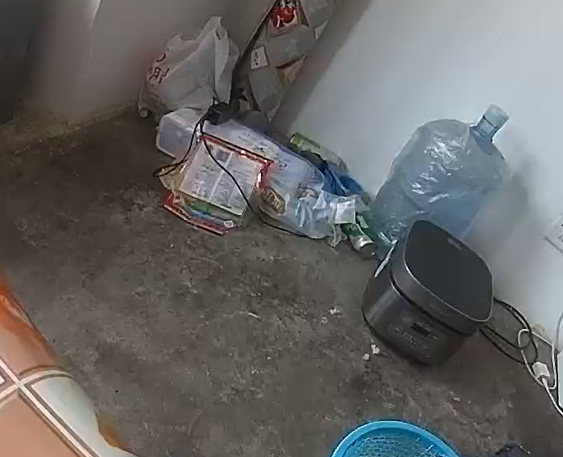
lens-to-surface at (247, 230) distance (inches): 46.6
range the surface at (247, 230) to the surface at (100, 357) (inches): 19.9
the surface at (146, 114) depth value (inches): 53.6
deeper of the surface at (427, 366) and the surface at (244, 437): surface at (427, 366)
